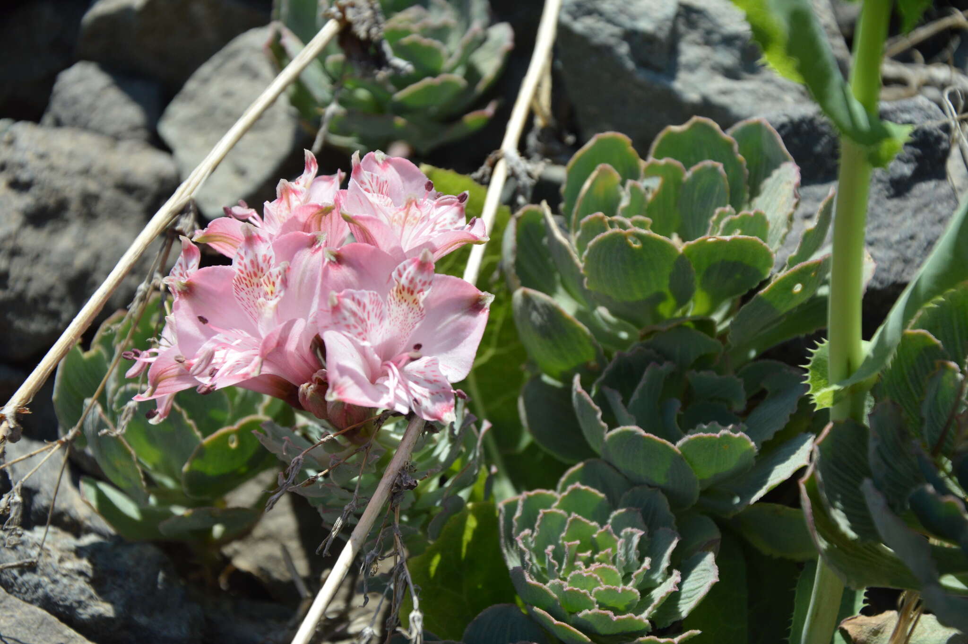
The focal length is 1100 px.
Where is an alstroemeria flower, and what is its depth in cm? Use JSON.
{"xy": [241, 320], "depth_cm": 30.0}
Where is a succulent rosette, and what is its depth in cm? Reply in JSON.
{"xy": [606, 559], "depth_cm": 32.8}
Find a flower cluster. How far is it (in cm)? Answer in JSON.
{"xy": [328, 300], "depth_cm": 28.3}
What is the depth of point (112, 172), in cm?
46.3
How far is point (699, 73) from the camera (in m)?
0.462
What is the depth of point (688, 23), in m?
0.470
